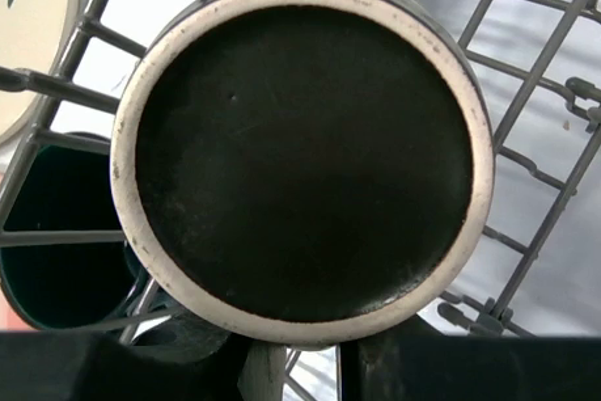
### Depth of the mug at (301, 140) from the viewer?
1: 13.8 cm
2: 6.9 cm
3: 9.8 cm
2

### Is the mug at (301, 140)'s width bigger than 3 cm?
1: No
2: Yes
2

